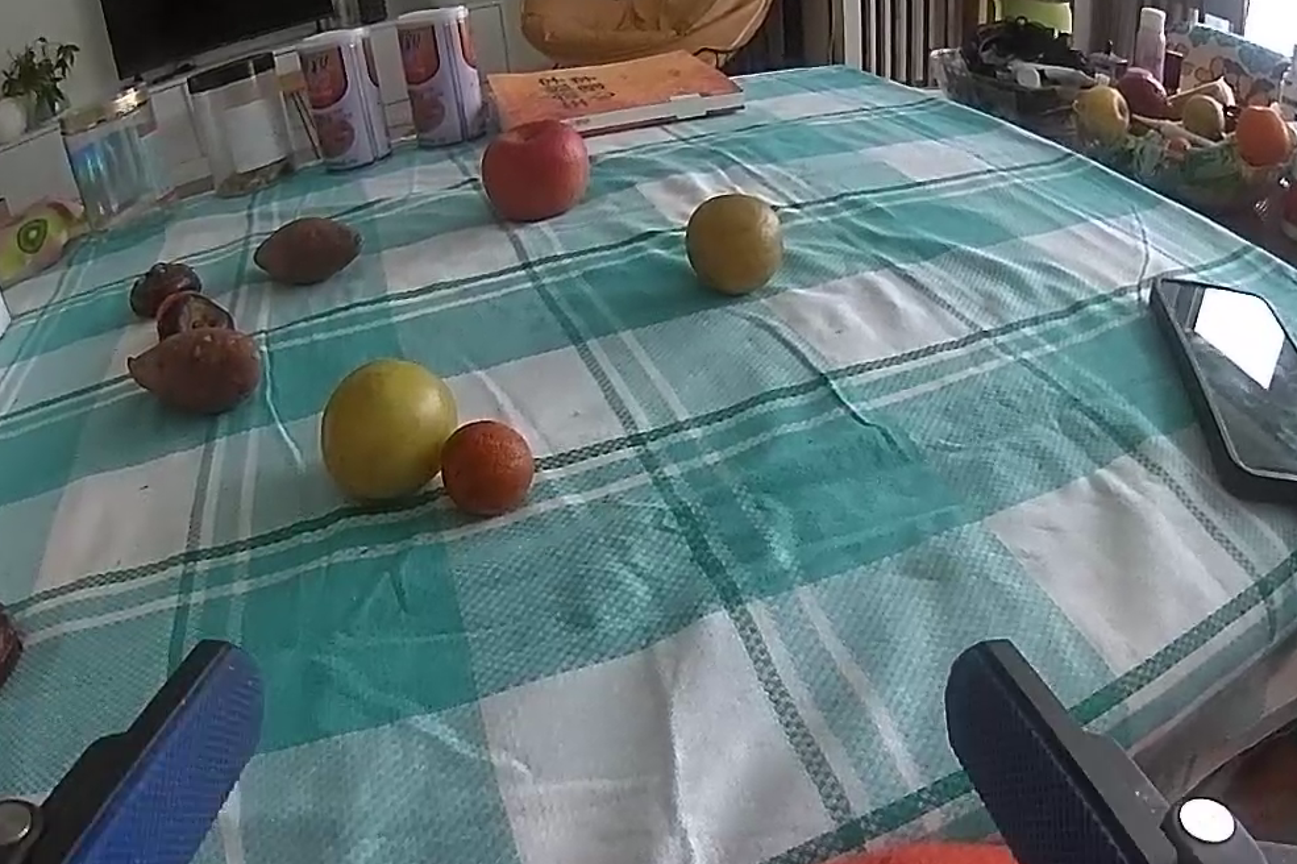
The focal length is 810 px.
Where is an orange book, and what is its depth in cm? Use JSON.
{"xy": [664, 86], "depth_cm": 67.4}
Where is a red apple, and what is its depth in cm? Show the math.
Pixel: (532, 169)
Opposite edges: (484, 188), (587, 154)
Size in the image = sqrt((587 - 484)^2 + (188 - 154)^2) = 108 px
Physical size: about 6.7 cm
Depth = focal length * physical size / size in the image = 810 * 6.7 / 108 = 50.2 cm
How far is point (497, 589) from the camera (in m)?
0.25
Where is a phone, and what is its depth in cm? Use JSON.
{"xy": [1279, 441], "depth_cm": 24.0}
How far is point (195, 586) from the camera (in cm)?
26.1
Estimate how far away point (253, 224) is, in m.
0.57
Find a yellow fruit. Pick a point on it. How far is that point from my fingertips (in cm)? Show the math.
Where the fingertips would meet: at (606, 635), depth: about 12.9 cm
Yellow fruit: at (393, 412), depth: about 27.8 cm
Ahead = object depth - fingertip depth = 27.8 - 12.9 = 14.9 cm
Right of the fingertips: about -7.3 cm
Down from the fingertips: about -3.6 cm
Straight-line distance = sqrt(ahead^2 + right^2 + down^2) = sqrt(14.9^2 + (-7.3)^2 + (-3.6)^2) = 17.0 cm
